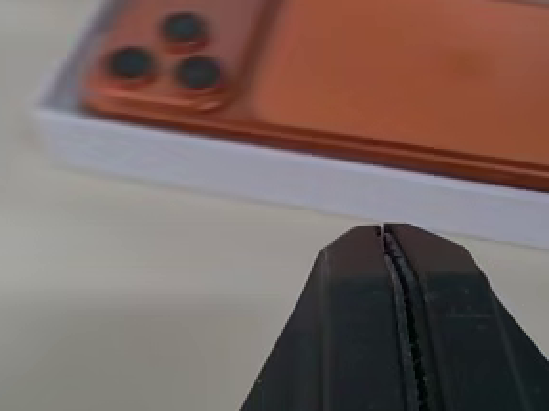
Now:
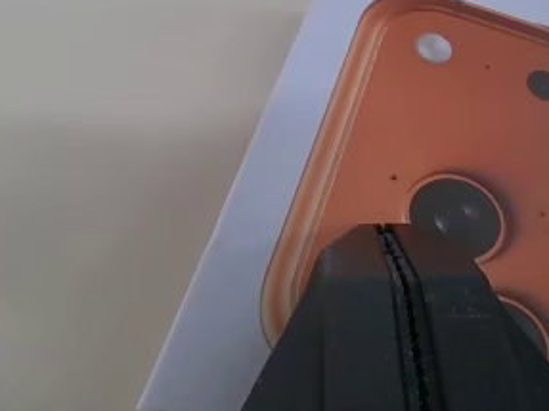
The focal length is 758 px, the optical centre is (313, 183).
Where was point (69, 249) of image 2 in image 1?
[7, 94]
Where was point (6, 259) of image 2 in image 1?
out of view
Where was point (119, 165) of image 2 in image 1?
[40, 53]
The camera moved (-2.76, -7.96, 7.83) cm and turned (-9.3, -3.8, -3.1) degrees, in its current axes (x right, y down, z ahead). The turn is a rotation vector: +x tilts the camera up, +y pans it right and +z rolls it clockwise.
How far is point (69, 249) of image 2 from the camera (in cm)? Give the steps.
Match in image 1: (7, 94)
Lens distortion: small
With the camera's turn undone = (7, 94) rotated by (9.3, 3.8, 3.1) degrees = (63, -46)
Disparity in y = -46 - 249 = -295 px
Pixels from centre = -46 - 183 = -229 px
Depth = (focal length · move down - pixels from centre · move ahead) / disparity = (758 · (-7.96) - (-229) · 7.83) / (-295) = (-6033.68 - (-1793.07)) / (-295) = -4240.61 / (-295) = 14.4 cm
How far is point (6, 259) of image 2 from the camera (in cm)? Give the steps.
Match in image 1: out of view, so can't triangulate
Depth by eye ≈ 14.2 cm
